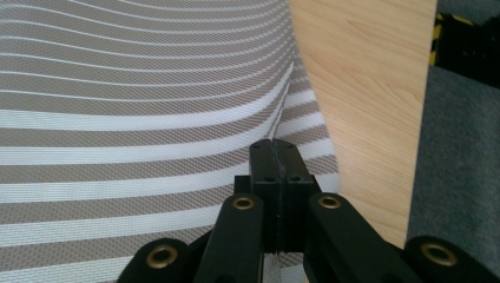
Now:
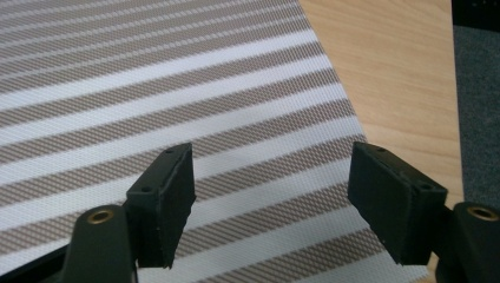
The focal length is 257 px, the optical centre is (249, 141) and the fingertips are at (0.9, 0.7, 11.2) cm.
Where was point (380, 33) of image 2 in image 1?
[363, 112]
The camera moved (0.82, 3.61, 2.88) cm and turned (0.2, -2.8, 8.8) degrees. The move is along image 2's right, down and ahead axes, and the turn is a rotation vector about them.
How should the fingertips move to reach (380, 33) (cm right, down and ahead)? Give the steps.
In image 1: (363, 112)
Lens distortion: small
Without the rotation = (363, 112) rotated by (-0.2, 2.8, -8.8) degrees = (372, 94)
Parallax in y = 94 − 33 = 61 px
Pixels from centre = 94 − 141 = -47 px
Depth = (focal length × move down − pixels from centre × move ahead) ÷ parallax = (257 × 3.61 − (-47) × 2.88) ÷ 61 = (927.77 − (-135.36)) ÷ 61 = 1063.13 ÷ 61 = 17.4 cm
Right of the camera = (x − centre x) × depth ÷ focal length = (380 − 249) × 17.4 ÷ 257 = 8.9 cm
Down from the camera = (y − centre y) × depth ÷ focal length = (33 − 141) × 17.4 ÷ 257 = -7.3 cm
From the fingertips = (right, down, depth) − fingertips = (8.9, -7.3, 17.4) − (0.9, 0.7, 11.2) = (8.0, -8.0, 6.2) cm
Between the fingers? no
